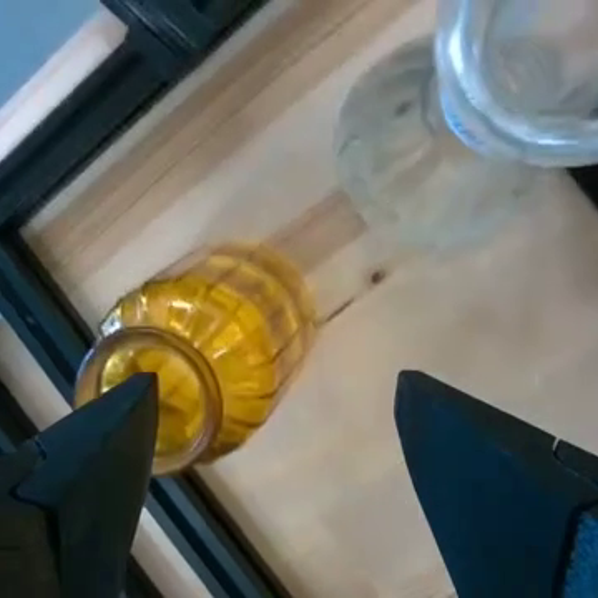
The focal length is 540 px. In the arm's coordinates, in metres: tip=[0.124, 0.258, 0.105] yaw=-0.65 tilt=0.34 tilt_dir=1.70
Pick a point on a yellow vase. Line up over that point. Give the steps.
Yellow vase: pixel (198, 357)
Spot straight below the gripper: (330, 318)
Error right in the image: about -0.024 m
Error up in the image: about 0.003 m
Image right, in the arm's axes = (cos(yaw), sin(yaw)) = (cos(-0.65), sin(-0.65)) = (0.796, -0.605)
Image up, in the arm's axes = (-sin(yaw), cos(yaw)) = (0.605, 0.796)
Move = error right * image right + error up * image up = -0.024 * (0.796, -0.605) + 0.003 * (0.605, 0.796) = (-0.017, 0.017) m
New position = tip + move = (0.124, 0.258) + (-0.017, 0.017) = (0.107, 0.275) m
Length of the move = sqrt((-0.017)^2 + 0.017^2) = 0.024 m
Already lined up (within 0.02 m)? 0.024 >= 0.02, so no
